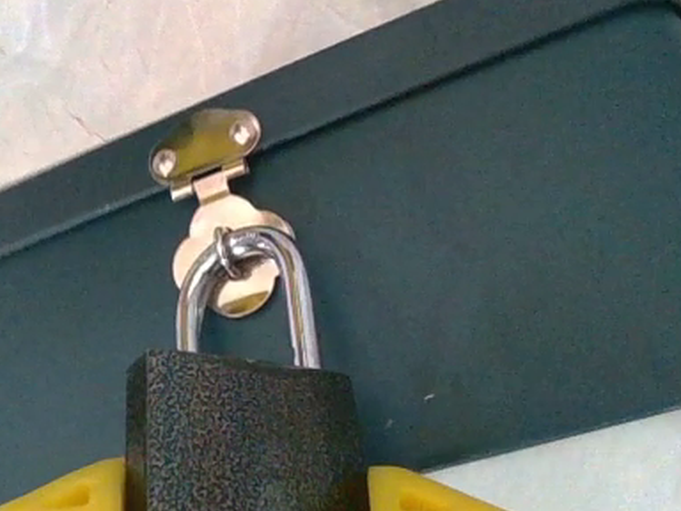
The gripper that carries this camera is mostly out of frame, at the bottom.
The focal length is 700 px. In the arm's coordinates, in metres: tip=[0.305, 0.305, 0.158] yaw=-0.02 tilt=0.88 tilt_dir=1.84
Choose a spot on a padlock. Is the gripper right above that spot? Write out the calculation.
Padlock: at (247, 430)
Spot straight below the gripper: (252, 506)
Error right in the picture ≈ 0.005 m
Error up in the picture ≈ 0.008 m
Picture right, in the arm's axes = (cos(yaw), sin(yaw)) = (cos(-0.02), sin(-0.02)) = (1.000, -0.020)
Picture up, in the arm's axes = (-sin(yaw), cos(yaw)) = (0.020, 1.000)
Move = error right × picture right + error up × picture up = 0.005 × (1.000, -0.020) + 0.008 × (0.020, 1.000) = (0.005, 0.008) m
New position = tip + move = (0.305, 0.305) + (0.005, 0.008) = (0.310, 0.313) m
Distance to move = √(0.005² + 0.008²) = 0.009 m
Lined up (within 0.02 m)? 0.009 < 0.02, so yes
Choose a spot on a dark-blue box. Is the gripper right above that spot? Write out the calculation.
Dark-blue box: at (516, 187)
Spot straight below the gripper: (252, 506)
Error right in the picture ≈ 0.040 m
Error up in the picture ≈ 0.047 m
Picture right, in the arm's axes = (cos(yaw), sin(yaw)) = (cos(-0.02), sin(-0.02)) = (1.000, -0.020)
Picture up, in the arm's axes = (-sin(yaw), cos(yaw)) = (0.020, 1.000)
Move = error right × picture right + error up × picture up = 0.040 × (1.000, -0.020) + 0.047 × (0.020, 1.000) = (0.041, 0.046) m
New position = tip + move = (0.305, 0.305) + (0.041, 0.046) = (0.346, 0.351) m
Distance to move = √(0.041² + 0.046²) = 0.062 m
Lined up (within 0.02 m)? 0.062 ≥ 0.02, so no
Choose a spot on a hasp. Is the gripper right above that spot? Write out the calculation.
Hasp: at (206, 153)
Spot straight below the gripper: (252, 506)
Error right in the picture ≈ -0.011 m
Error up in the picture ≈ 0.061 m
Picture right, in the arm's axes = (cos(yaw), sin(yaw)) = (cos(-0.02), sin(-0.02)) = (1.000, -0.020)
Picture up, in the arm's axes = (-sin(yaw), cos(yaw)) = (0.020, 1.000)
Move = error right × picture right + error up × picture up = -0.011 × (1.000, -0.020) + 0.061 × (0.020, 1.000) = (-0.010, 0.061) m
New position = tip + move = (0.305, 0.305) + (-0.010, 0.061) = (0.295, 0.366) m
Distance to move = √((-0.010)² + 0.061²) = 0.062 m
Lined up (within 0.02 m)? 0.062 ≥ 0.02, so no
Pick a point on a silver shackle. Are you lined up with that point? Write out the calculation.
Silver shackle: at (298, 297)
Spot straight below the gripper: (252, 506)
Error right in the picture ≈ 0.005 m
Error up in the picture ≈ 0.031 m
Picture right, in the arm's axes = (cos(yaw), sin(yaw)) = (cos(-0.02), sin(-0.02)) = (1.000, -0.020)
Picture up, in the arm's axes = (-sin(yaw), cos(yaw)) = (0.020, 1.000)
Move = error right × picture right + error up × picture up = 0.005 × (1.000, -0.020) + 0.031 × (0.020, 1.000) = (0.006, 0.031) m
New position = tip + move = (0.305, 0.305) + (0.006, 0.031) = (0.311, 0.336) m
Distance to move = √(0.006² + 0.031²) = 0.032 m
Lined up (within 0.02 m)? 0.032 ≥ 0.02, so no
